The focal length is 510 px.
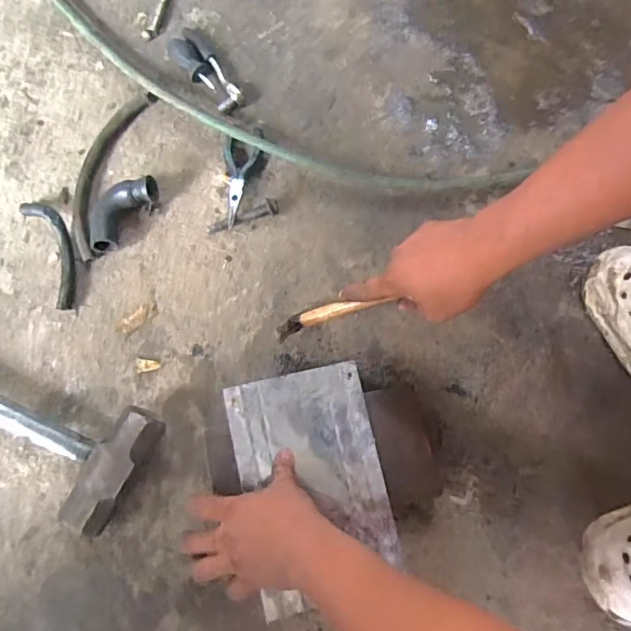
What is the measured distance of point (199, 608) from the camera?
612 millimetres

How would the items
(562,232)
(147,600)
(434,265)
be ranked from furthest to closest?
1. (147,600)
2. (434,265)
3. (562,232)

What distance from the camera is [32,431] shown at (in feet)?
2.02

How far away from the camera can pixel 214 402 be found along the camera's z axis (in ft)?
2.20

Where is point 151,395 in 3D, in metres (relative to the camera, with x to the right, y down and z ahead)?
(-0.211, 0.104, 0.663)

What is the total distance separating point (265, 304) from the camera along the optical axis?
68.9 cm

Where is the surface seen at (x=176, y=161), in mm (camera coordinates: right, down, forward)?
(-198, -219, 730)

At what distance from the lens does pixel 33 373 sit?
2.191 ft

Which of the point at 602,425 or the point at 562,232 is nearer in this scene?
the point at 562,232

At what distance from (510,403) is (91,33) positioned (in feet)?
2.58

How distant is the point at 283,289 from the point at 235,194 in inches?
5.76

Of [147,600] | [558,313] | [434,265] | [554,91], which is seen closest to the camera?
[434,265]

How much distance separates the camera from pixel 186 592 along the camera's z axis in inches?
24.30

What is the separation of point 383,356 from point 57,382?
0.43 metres

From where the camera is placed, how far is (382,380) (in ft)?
2.21

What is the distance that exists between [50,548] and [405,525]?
432 mm

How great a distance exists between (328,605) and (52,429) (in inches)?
16.31

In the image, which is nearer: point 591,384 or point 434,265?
point 434,265

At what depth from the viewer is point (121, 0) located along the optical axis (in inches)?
30.64

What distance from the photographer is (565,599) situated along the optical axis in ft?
1.99

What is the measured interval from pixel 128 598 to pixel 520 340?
584 millimetres

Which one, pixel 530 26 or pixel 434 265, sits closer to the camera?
pixel 434 265

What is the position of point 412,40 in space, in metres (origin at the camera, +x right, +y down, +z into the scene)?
(0.147, -0.417, 0.778)
